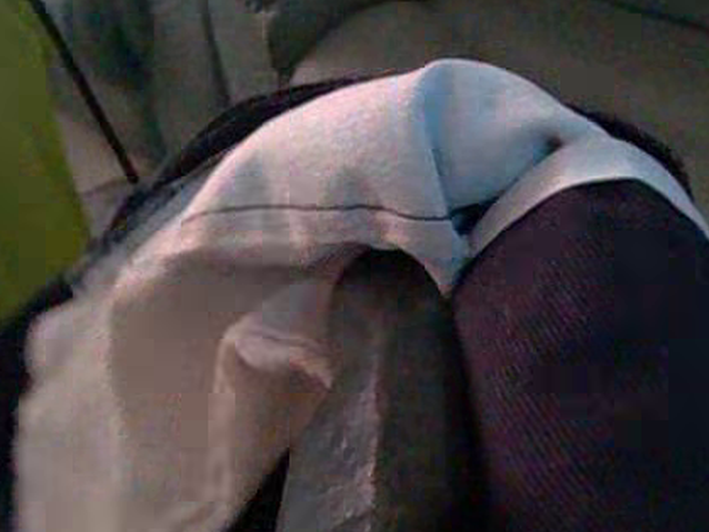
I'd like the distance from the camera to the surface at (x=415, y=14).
82.5 centimetres
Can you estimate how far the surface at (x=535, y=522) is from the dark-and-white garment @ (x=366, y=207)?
4.0 centimetres
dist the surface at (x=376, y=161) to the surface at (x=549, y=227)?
2.2 centimetres
